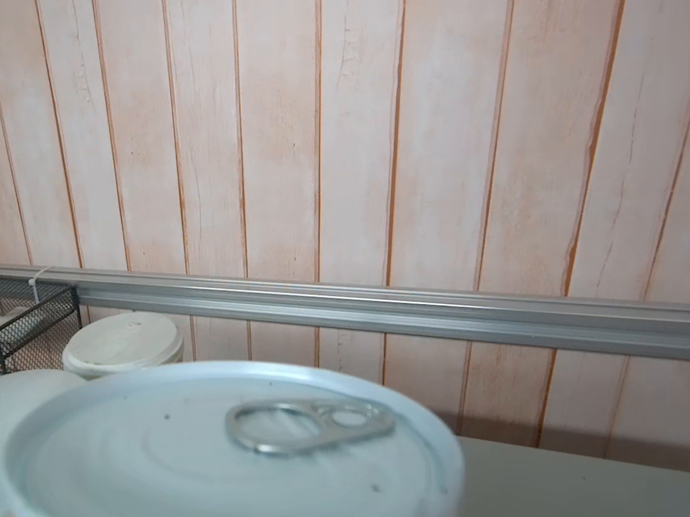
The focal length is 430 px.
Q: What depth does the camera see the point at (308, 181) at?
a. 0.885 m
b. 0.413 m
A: b
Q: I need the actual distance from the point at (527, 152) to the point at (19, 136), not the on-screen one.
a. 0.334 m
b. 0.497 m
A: b
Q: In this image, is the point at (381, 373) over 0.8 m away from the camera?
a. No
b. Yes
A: a
